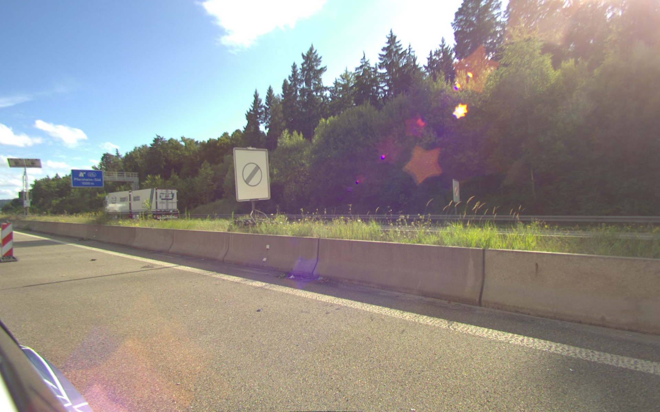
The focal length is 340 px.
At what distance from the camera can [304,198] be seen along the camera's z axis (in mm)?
41568

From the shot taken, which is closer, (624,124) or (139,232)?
(139,232)

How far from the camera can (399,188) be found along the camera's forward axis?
29873mm

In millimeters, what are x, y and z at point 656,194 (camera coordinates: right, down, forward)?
(18967, -560, 19625)

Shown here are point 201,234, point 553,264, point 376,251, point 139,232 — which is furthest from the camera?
point 139,232

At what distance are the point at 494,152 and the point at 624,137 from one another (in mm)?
6902

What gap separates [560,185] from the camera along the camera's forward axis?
22.7 metres

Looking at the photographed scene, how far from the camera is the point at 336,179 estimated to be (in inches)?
1315

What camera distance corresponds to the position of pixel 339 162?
3172 centimetres

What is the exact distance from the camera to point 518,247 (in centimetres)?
548

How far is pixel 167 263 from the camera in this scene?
970 centimetres

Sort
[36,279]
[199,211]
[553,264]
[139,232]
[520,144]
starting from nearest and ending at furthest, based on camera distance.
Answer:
[553,264], [36,279], [139,232], [520,144], [199,211]

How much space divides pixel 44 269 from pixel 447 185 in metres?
27.6

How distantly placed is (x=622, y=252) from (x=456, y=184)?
67.9 ft

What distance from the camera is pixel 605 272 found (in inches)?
172

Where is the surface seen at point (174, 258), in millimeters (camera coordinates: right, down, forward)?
(-4807, 1673, 10974)

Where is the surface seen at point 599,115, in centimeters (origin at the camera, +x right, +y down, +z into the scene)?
(1697, -537, 2120)

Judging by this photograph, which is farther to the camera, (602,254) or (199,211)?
(199,211)

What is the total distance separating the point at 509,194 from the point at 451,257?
2292 centimetres

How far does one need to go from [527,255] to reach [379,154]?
25490mm

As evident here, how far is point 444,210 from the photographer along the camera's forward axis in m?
28.6

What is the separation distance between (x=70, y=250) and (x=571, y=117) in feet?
90.3
